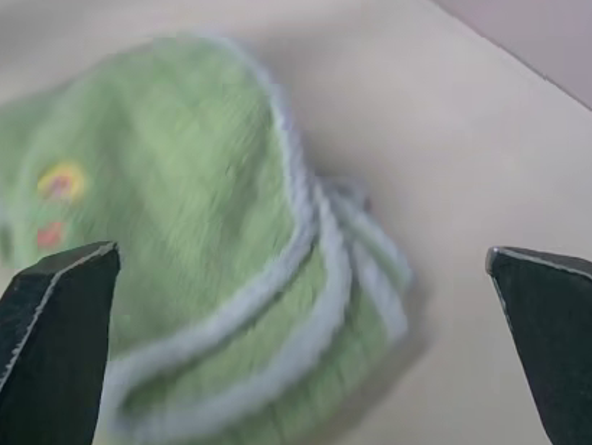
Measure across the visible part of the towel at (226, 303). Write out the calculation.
Physical size ≈ 14.5 cm
Opposite edges: (98, 67), (298, 437)
Size in pixels = √((298 - 98)² + (437 - 67)²) = 421 px
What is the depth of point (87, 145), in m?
0.20
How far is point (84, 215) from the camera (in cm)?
18.3
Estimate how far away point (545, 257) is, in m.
0.09
